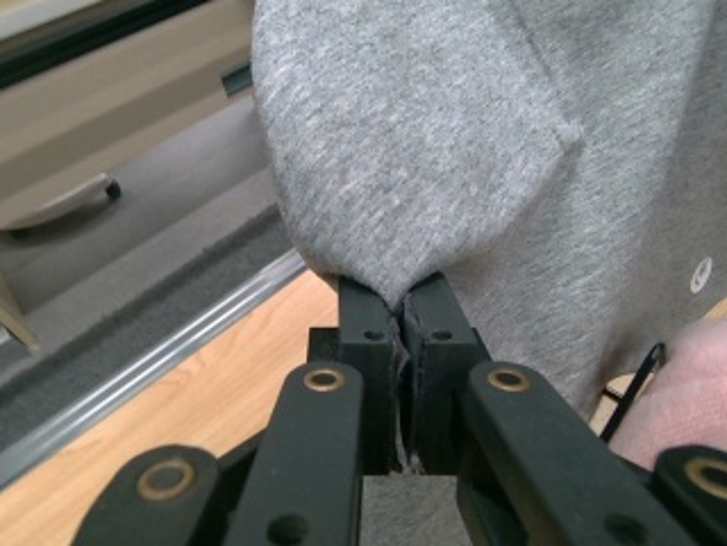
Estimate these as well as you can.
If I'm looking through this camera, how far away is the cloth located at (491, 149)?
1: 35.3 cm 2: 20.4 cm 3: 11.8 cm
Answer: 3: 11.8 cm
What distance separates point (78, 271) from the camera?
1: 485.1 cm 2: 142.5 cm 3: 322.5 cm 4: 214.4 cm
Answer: 2: 142.5 cm
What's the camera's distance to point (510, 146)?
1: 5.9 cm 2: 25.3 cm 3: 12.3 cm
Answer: 3: 12.3 cm
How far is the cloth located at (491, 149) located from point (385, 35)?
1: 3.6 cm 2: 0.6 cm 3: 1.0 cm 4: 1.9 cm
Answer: 1: 3.6 cm
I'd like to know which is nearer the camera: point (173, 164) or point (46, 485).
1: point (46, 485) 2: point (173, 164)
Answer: 1: point (46, 485)
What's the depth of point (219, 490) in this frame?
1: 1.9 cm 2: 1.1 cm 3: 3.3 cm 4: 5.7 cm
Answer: 4: 5.7 cm
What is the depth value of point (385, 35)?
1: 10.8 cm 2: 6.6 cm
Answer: 1: 10.8 cm
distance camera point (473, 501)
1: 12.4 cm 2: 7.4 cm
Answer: 2: 7.4 cm
